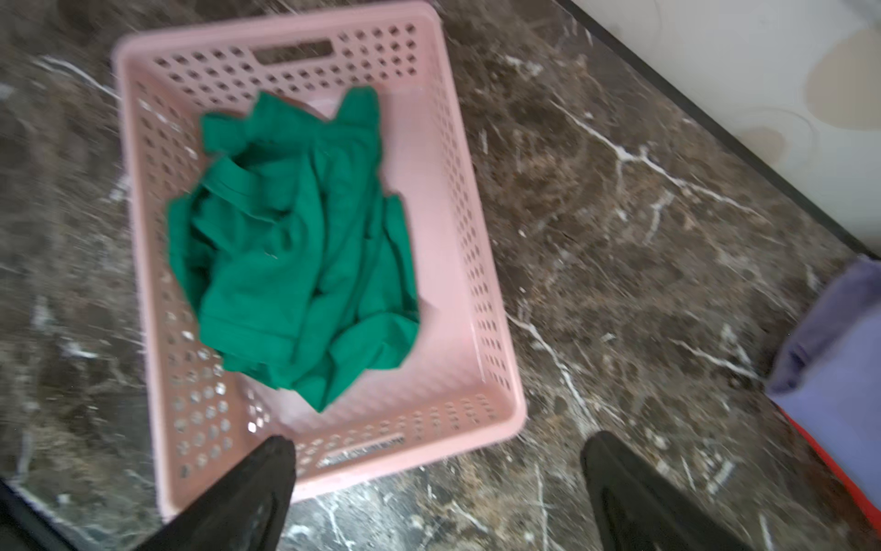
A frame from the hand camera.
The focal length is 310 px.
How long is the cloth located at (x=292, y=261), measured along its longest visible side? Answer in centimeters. 27.4 centimeters.
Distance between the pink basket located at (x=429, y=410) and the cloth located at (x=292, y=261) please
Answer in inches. 6.8 inches.
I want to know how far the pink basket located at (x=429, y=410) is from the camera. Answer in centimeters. 28.6 centimeters.
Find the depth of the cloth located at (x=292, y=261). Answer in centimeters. 25.6 centimeters.
